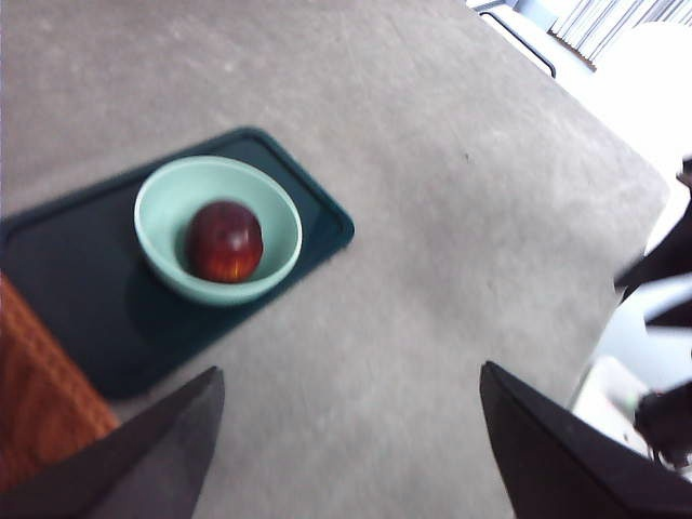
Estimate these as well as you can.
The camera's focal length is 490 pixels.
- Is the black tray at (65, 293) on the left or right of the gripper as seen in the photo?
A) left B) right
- A) left
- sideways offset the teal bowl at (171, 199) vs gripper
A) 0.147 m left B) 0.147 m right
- A) 0.147 m left
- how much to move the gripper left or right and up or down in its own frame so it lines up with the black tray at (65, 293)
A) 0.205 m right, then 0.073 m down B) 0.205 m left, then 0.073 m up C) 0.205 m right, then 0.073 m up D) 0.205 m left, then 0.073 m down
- D) 0.205 m left, then 0.073 m down
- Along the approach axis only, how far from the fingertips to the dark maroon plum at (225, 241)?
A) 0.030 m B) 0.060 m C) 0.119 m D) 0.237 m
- D) 0.237 m
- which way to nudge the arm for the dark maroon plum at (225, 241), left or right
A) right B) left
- B) left
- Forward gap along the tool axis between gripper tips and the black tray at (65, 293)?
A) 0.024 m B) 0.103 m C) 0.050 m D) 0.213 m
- D) 0.213 m
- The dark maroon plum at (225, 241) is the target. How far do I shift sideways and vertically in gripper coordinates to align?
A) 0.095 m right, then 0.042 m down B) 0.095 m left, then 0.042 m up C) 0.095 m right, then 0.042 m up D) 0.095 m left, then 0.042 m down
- D) 0.095 m left, then 0.042 m down
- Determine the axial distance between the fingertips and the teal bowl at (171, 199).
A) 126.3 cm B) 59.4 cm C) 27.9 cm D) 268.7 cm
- C) 27.9 cm
